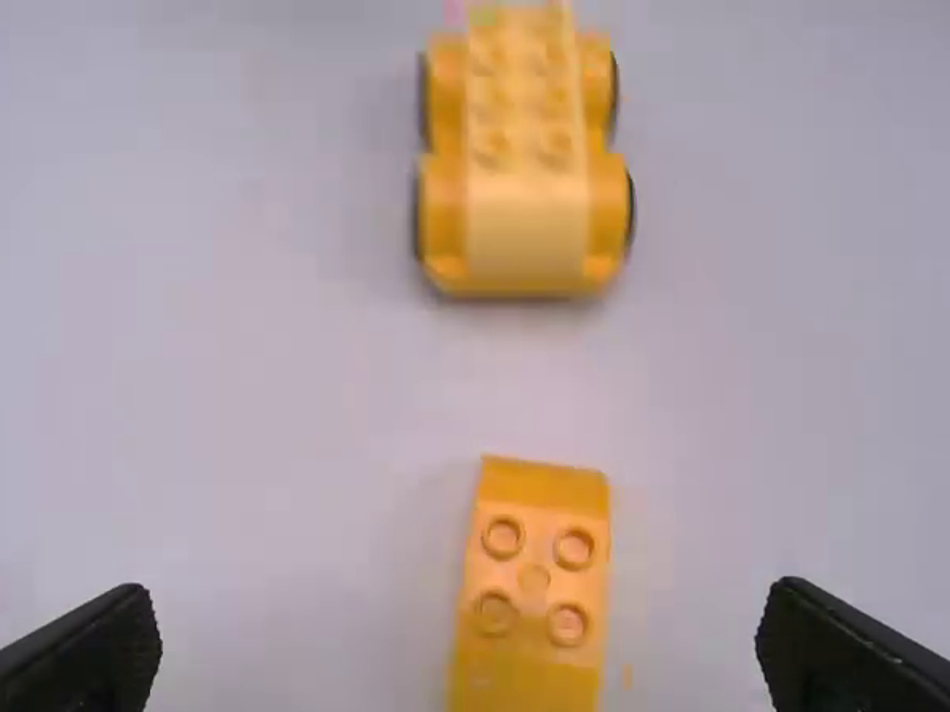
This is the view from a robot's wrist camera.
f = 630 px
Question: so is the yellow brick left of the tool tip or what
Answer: No

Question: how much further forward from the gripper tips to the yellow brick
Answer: Around 28 millimeters

